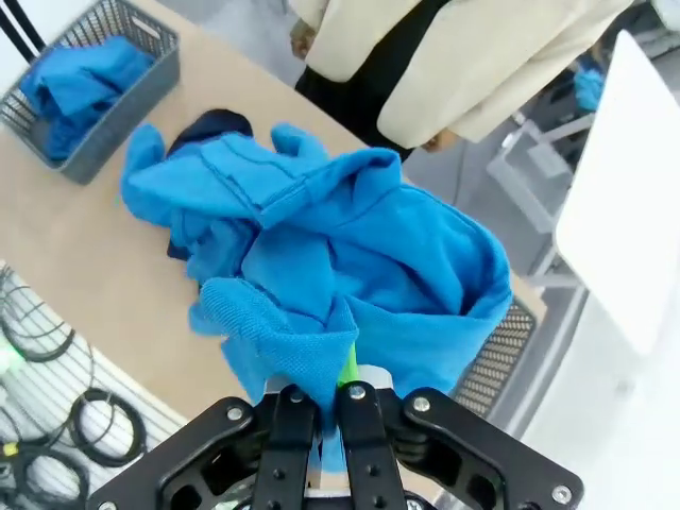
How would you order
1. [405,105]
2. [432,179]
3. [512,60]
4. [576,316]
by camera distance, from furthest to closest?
[576,316], [432,179], [405,105], [512,60]

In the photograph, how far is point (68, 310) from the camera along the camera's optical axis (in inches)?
21.92

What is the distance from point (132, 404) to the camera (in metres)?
0.70

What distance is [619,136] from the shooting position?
95.9 centimetres

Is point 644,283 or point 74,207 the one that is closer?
point 74,207

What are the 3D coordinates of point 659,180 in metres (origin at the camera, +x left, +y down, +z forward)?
(-1.126, -0.295, 1.012)

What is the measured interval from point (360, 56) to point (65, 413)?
3.249ft

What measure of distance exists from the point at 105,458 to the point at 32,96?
723mm

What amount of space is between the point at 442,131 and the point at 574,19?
441 millimetres

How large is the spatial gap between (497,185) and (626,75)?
93.3cm

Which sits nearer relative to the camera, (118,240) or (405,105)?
(118,240)

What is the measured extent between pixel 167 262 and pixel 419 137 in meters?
0.59

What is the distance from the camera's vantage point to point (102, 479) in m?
0.66

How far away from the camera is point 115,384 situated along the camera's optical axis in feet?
2.27

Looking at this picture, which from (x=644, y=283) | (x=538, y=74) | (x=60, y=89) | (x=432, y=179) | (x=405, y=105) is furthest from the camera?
(x=432, y=179)

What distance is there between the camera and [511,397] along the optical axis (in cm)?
181.0

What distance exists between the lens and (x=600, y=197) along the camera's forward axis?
0.90m

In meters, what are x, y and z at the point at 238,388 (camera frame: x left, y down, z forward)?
(0.173, 0.212, 0.623)

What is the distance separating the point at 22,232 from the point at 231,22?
1497 millimetres

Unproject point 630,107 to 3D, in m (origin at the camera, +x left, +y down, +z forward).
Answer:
(-1.013, -0.543, 1.002)

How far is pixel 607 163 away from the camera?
3.034ft

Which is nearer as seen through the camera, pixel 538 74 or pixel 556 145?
pixel 538 74

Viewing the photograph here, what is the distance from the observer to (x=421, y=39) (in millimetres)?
595
